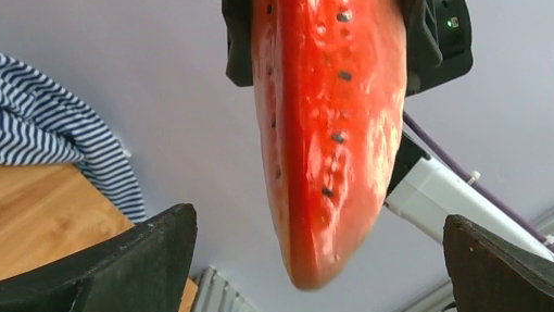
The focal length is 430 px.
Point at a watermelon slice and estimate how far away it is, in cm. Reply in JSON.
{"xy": [328, 53], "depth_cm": 13.1}
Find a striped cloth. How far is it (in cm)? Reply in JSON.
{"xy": [24, 120], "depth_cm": 52.9}
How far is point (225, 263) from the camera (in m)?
0.735
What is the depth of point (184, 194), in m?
0.685
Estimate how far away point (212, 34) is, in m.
0.606
